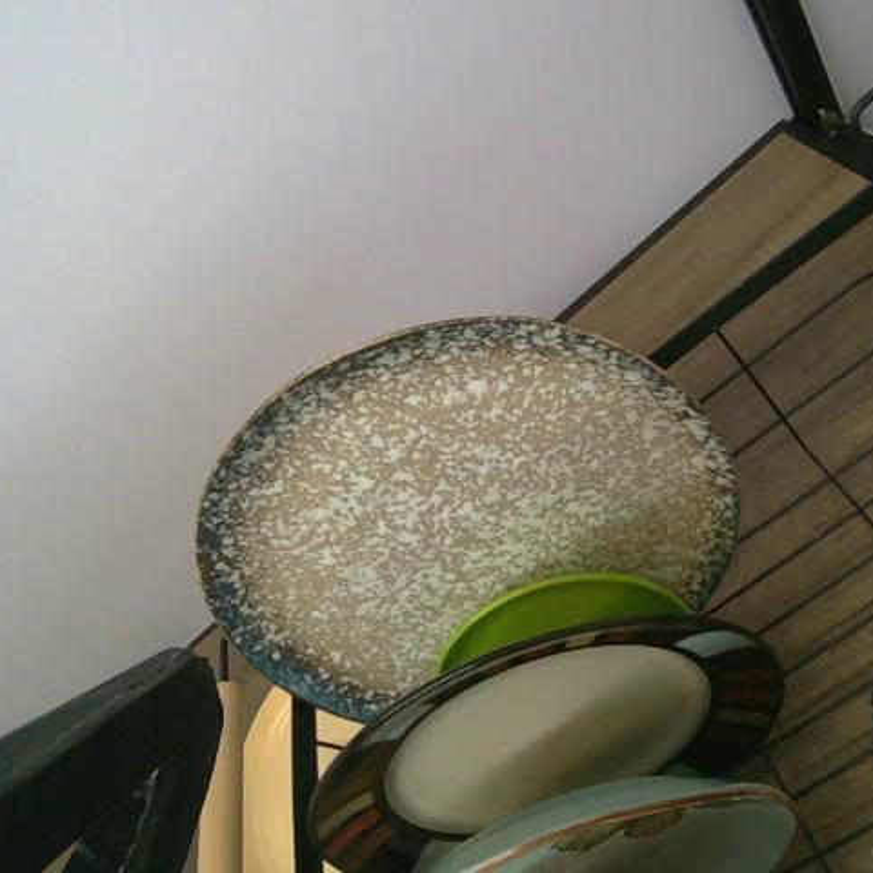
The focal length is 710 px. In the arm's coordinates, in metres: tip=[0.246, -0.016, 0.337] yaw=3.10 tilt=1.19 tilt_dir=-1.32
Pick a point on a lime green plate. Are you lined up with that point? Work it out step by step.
Lime green plate: at (562, 601)
Going straight down, the gripper lands: right of the picture
Gap right in the picture ≈ -0.130 m
Gap up in the picture ≈ 0.123 m
Picture right, in the arm's axes = (cos(yaw), sin(yaw)) = (cos(3.10), sin(3.10)) = (-0.999, 0.042)
Picture up, in the arm's axes = (-sin(yaw), cos(yaw)) = (-0.042, -0.999)
Move = gap right · picture right + gap up · picture up = -0.130 · (-0.999, 0.042) + 0.123 · (-0.042, -0.999) = (0.125, -0.128) m
Target = tip + move = (0.246, -0.016) + (0.125, -0.128) = (0.371, -0.144) m
Distance to move = √(0.125² + (-0.128)²) = 0.179 m
Lined up (within 0.02 m)? 0.179 ≥ 0.02, so no
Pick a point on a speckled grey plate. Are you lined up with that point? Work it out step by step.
Speckled grey plate: at (457, 462)
Going straight down, the gripper lands: right of the picture
Gap right in the picture ≈ -0.141 m
Gap up in the picture ≈ 0.169 m
Picture right, in the arm's axes = (cos(yaw), sin(yaw)) = (cos(3.10), sin(3.10)) = (-0.999, 0.042)
Picture up, in the arm's axes = (-sin(yaw), cos(yaw)) = (-0.042, -0.999)
Move = gap right · picture right + gap up · picture up = -0.141 · (-0.999, 0.042) + 0.169 · (-0.042, -0.999) = (0.134, -0.175) m
Target = tip + move = (0.246, -0.016) + (0.134, -0.175) = (0.380, -0.191) m
Distance to move = √(0.134² + (-0.175)²) = 0.220 m
Lined up (within 0.02 m)? 0.220 ≥ 0.02, so no
